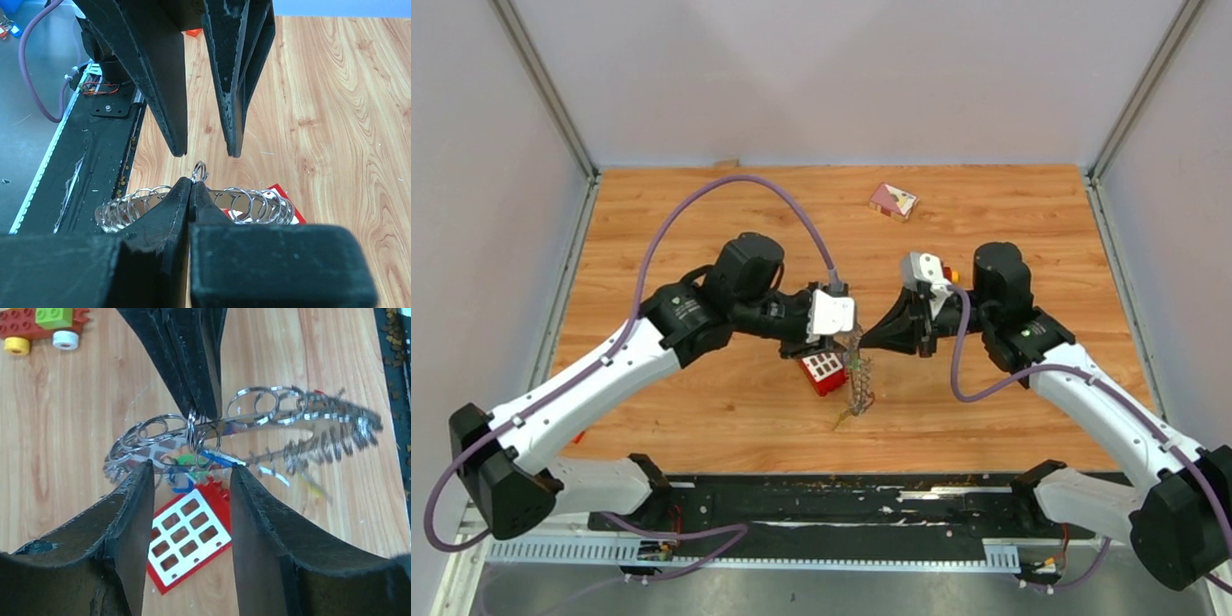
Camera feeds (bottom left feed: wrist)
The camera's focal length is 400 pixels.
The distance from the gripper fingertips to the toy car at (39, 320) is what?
337 mm
